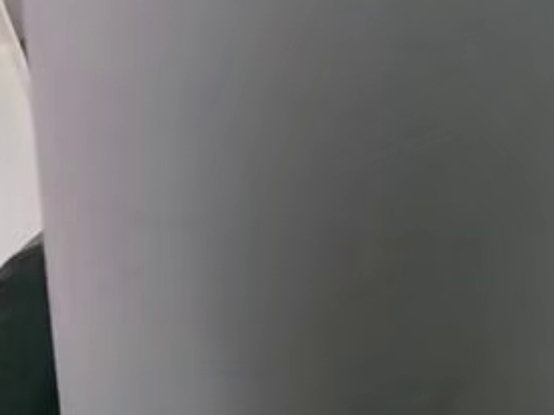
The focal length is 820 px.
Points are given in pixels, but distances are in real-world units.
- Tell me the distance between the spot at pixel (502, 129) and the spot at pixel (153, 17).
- About 2.2 centimetres.
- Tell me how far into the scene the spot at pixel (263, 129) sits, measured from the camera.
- About 5.0 centimetres.
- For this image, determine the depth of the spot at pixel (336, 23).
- About 4.7 centimetres.
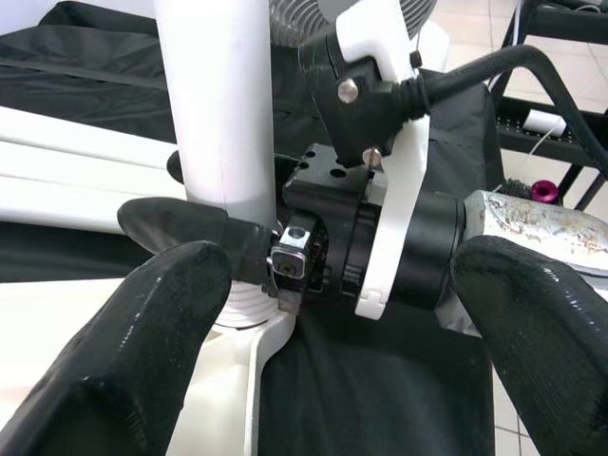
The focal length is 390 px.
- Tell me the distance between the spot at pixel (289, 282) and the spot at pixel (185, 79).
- About 8.1 centimetres.
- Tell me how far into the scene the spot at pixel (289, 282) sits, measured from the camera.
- About 14.7 centimetres.
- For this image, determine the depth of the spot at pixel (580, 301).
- About 6.4 centimetres.
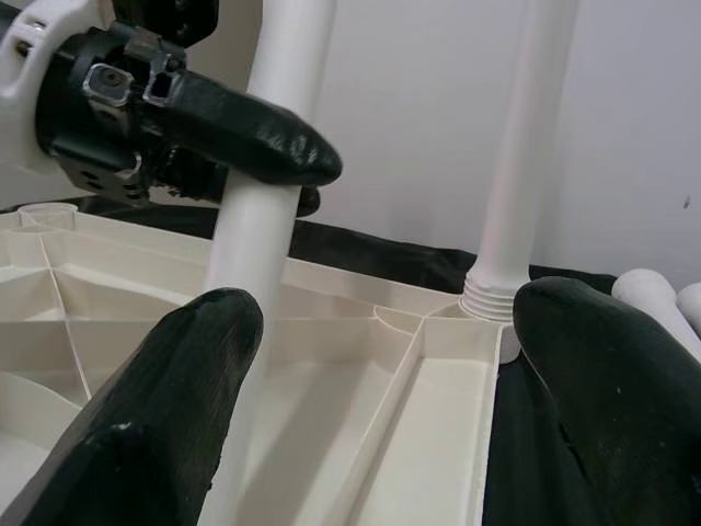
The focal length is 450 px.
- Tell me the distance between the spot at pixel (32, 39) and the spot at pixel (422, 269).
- About 43.9 centimetres.
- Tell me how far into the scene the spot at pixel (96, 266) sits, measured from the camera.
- About 39.0 centimetres.
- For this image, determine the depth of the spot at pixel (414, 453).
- About 21.8 centimetres.
